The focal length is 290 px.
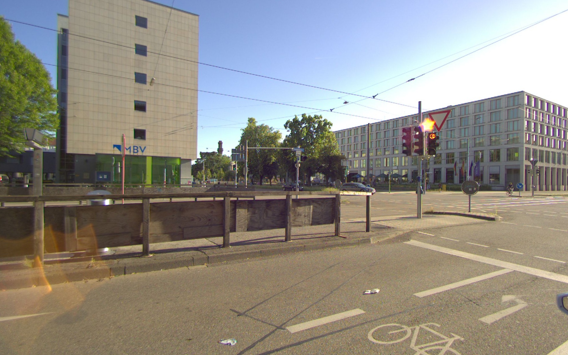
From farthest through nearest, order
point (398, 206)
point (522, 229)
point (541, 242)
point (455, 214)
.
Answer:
point (398, 206) > point (455, 214) > point (522, 229) > point (541, 242)

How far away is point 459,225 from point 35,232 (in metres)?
10.7

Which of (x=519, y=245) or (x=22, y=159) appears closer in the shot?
(x=519, y=245)

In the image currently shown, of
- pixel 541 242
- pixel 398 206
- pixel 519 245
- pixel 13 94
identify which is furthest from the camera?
pixel 13 94

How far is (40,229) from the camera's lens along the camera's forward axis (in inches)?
175

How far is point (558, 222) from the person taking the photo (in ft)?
34.8

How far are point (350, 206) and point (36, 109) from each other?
92.1 feet

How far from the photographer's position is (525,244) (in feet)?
22.6

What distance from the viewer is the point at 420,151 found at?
1088 cm

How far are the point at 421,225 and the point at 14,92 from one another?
30.2 metres

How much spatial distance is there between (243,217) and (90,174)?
1376 inches

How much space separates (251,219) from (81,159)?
35.2 m

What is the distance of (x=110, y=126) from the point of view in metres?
34.4

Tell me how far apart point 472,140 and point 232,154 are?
238 feet

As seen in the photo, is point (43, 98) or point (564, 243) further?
point (43, 98)

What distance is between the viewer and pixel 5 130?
23.9 metres

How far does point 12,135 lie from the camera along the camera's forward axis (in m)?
25.7

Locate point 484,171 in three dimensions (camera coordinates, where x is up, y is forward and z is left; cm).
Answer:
(152, 7591, -5212)

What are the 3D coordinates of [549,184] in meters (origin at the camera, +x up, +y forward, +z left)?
(-1.80, 78.86, -72.04)

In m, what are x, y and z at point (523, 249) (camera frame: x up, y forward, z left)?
(-1.56, 6.53, -5.38)

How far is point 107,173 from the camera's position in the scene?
98.9ft

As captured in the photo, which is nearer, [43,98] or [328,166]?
[43,98]

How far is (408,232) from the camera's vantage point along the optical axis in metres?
8.10
